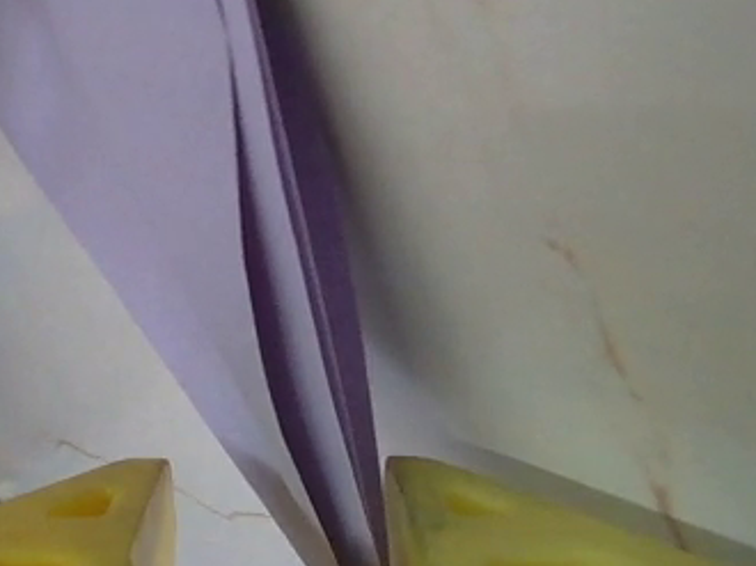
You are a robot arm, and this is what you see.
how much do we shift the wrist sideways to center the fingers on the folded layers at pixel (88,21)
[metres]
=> 0.024 metres left
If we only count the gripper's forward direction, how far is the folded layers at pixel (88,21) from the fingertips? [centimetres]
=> Roughly 3.9 centimetres
